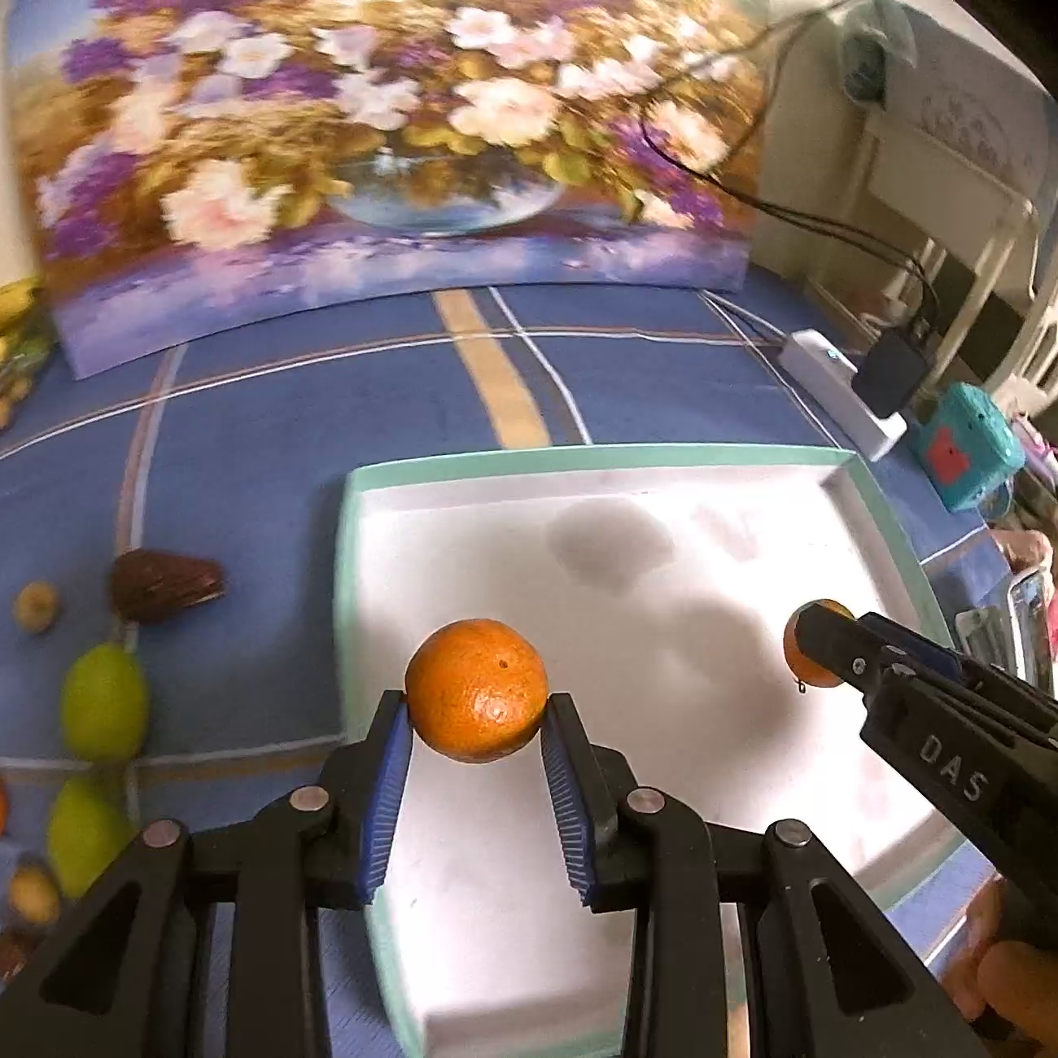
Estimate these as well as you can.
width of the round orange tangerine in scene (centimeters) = 3.3
